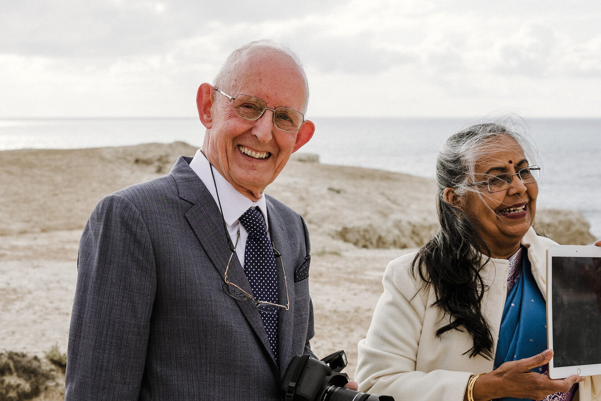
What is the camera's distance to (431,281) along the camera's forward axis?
7.02 ft

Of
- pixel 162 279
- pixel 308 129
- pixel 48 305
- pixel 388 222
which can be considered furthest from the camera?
pixel 388 222

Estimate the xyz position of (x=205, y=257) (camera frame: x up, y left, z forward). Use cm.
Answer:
(-14, 22, 169)

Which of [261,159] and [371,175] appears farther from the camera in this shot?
[371,175]

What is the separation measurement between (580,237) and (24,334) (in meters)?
17.4

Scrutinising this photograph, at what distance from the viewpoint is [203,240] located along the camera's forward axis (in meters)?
1.70

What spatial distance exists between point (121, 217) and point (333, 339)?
7.70 metres

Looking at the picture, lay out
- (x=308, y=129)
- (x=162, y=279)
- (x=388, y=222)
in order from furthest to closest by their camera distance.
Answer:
(x=388, y=222), (x=308, y=129), (x=162, y=279)

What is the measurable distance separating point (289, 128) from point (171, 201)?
0.36 metres

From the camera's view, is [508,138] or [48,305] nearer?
[508,138]

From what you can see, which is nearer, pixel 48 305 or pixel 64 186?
pixel 48 305

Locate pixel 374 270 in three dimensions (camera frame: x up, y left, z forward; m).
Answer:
(-1.37, -1.44, 14.17)

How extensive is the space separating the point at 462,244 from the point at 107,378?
45.0 inches

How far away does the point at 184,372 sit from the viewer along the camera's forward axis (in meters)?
1.62

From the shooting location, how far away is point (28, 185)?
24.6 meters

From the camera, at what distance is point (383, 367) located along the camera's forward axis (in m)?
2.05

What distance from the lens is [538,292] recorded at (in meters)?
2.22

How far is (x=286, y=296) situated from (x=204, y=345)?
291 mm

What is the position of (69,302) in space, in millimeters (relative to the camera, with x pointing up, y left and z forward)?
(-1485, 3369, 10209)

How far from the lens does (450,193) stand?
226 cm

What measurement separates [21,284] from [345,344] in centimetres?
541

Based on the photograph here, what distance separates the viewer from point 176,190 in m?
1.74

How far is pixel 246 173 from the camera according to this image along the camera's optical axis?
5.97 ft
